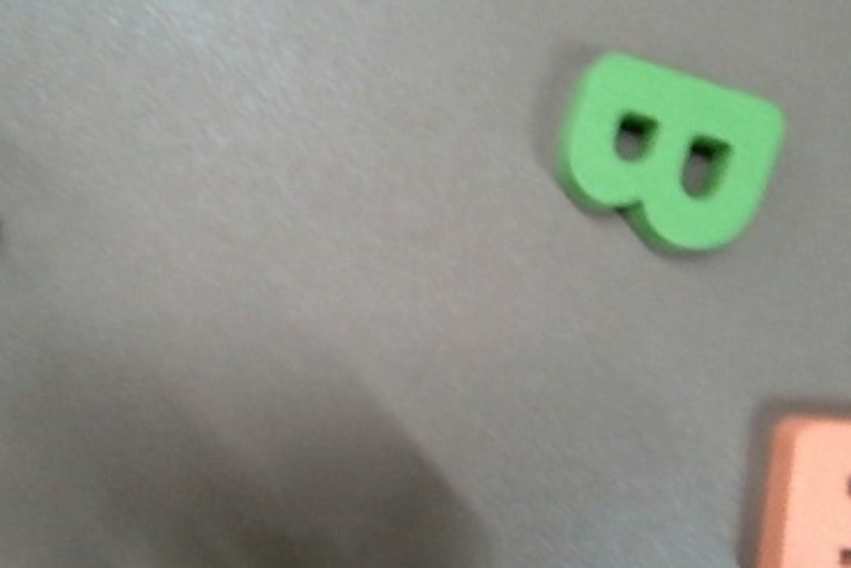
Prompt: What's the depth to the small green letter at x=681, y=118?
A: 14 centimeters
B: 9 centimeters
C: 20 centimeters
D: 31 centimeters
Response: A

Prompt: What's the depth to the orange letter at x=826, y=520?
A: 14 centimeters
B: 29 centimeters
C: 7 centimeters
D: 58 centimeters
Response: A

Prompt: Can you tell whether the small green letter at x=681, y=118 is broader than 6 centimeters?
A: Yes
B: No
Response: B

